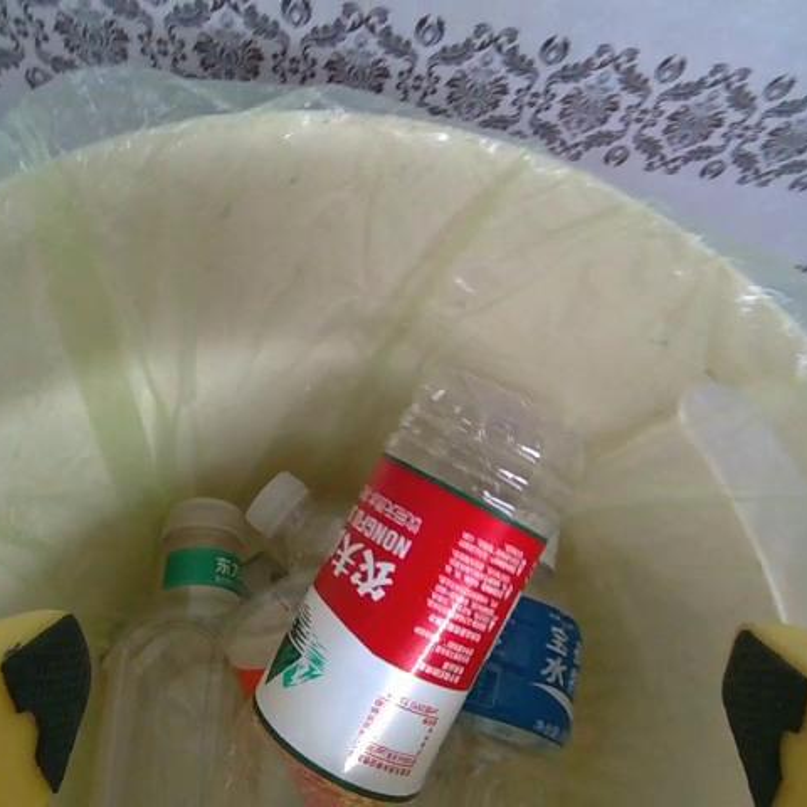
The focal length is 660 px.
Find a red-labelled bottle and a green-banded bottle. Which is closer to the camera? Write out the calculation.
Red-labelled bottle: pixel (412, 622), depth ≈ 19.4 cm
Green-banded bottle: pixel (197, 580), depth ≈ 30.6 cm
Depths: 19.4 < 30.6
Closer: red-labelled bottle
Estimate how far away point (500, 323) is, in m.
0.23
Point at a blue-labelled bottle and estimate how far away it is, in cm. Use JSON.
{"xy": [540, 666], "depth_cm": 24.4}
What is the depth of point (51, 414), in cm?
19.6
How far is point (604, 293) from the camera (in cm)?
19.8
